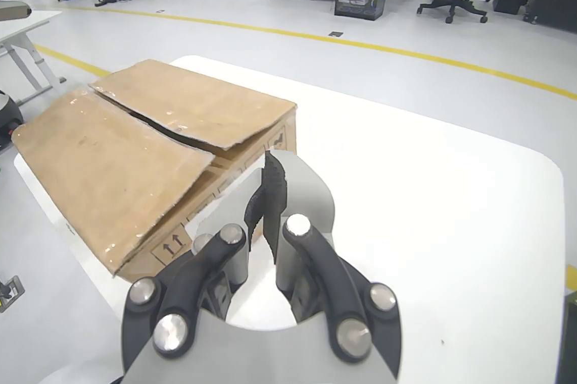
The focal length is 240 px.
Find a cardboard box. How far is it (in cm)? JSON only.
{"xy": [134, 154], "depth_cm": 24.8}
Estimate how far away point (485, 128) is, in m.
1.288
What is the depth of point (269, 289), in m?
0.306
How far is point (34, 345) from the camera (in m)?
0.792
